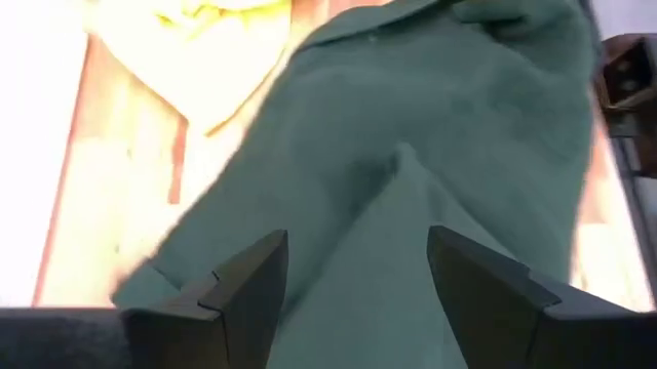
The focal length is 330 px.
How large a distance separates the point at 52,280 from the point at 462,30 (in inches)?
14.97

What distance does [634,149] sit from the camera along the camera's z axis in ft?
0.927

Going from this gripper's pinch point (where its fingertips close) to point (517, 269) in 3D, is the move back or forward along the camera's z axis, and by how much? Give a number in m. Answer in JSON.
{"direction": "back", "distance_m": 0.033}

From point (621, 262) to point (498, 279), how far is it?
270 mm

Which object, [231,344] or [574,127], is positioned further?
[574,127]

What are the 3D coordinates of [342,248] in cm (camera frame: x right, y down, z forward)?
(0.8, 4.4, 24.3)

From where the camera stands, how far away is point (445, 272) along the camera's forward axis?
0.093 metres

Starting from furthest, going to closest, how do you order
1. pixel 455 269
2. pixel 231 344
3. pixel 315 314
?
pixel 315 314, pixel 455 269, pixel 231 344

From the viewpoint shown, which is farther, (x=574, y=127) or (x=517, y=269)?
(x=574, y=127)

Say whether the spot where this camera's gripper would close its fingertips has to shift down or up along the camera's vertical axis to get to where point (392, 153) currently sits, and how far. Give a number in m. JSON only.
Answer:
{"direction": "up", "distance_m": 0.047}

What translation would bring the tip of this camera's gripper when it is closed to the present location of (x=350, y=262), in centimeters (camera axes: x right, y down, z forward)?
(0.4, 3.5, 12.9)

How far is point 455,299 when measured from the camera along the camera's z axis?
0.088 metres

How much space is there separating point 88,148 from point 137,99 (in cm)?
5.6

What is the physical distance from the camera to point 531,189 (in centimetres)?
25.2

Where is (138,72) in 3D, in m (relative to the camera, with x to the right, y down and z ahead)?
(-0.172, -0.103, 0.294)

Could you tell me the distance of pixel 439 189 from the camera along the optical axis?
257mm

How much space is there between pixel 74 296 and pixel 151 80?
18.4 centimetres

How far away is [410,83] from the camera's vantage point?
0.893ft

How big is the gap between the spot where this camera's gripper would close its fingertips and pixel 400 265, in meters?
0.139

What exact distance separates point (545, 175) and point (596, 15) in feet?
0.651

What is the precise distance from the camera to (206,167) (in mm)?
270

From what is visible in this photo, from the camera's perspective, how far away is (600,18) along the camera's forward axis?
0.323 m

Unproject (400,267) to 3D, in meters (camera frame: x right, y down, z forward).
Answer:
(0.050, 0.057, 0.237)

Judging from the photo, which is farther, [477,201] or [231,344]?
[477,201]

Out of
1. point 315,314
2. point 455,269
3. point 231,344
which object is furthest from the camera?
point 315,314

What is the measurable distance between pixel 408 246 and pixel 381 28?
7.37 inches

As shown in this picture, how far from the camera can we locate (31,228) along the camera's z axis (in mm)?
233
